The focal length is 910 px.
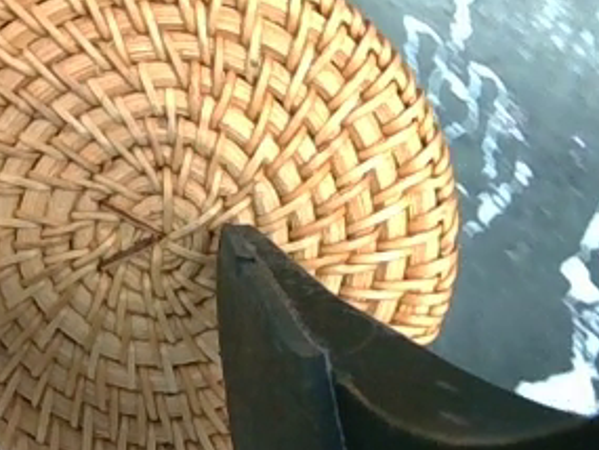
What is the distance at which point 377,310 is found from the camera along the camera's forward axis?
6.19 inches

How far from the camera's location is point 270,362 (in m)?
0.10

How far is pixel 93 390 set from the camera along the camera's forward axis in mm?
151

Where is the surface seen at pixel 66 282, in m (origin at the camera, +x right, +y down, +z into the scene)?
(-0.038, 0.010, 0.147)

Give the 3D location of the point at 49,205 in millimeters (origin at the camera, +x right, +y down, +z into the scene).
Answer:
(-40, -3, 143)

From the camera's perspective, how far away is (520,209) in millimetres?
165

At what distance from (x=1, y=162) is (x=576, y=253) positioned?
0.323 ft

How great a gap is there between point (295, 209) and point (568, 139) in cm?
4.9

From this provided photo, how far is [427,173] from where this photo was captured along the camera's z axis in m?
0.15

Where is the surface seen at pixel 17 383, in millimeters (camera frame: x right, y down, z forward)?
(-47, 27, 150)

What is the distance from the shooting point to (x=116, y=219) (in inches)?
5.71

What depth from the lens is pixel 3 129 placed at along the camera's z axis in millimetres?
139

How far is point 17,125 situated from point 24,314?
0.03 metres

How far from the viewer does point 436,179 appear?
154 mm

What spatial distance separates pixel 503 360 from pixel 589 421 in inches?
5.08

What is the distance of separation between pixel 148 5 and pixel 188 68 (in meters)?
0.01

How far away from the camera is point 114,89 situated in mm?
139
